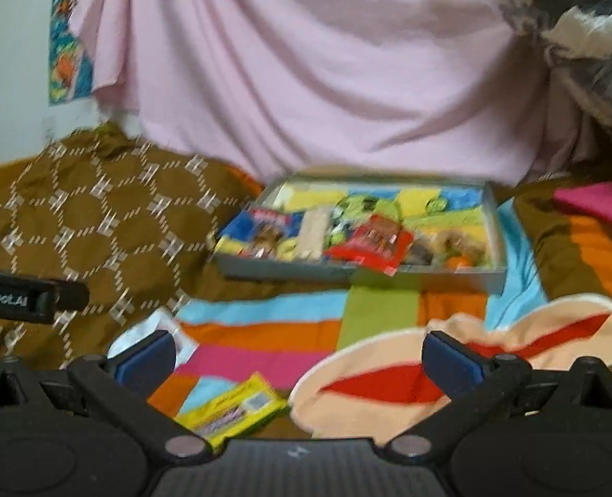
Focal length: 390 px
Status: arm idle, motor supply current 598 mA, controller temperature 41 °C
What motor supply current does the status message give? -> It gives 598 mA.
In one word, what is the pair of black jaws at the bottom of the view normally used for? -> Gripping
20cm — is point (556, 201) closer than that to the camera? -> Nope.
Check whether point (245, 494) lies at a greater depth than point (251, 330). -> Nope.
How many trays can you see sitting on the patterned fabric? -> There is one tray on the patterned fabric.
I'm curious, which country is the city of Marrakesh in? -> Marrakesh is in Morocco.
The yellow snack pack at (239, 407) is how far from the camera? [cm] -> 32.7cm.
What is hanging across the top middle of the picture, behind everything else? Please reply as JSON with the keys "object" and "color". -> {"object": "cloth", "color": "pink"}
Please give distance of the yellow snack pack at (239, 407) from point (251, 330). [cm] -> 10.1cm.
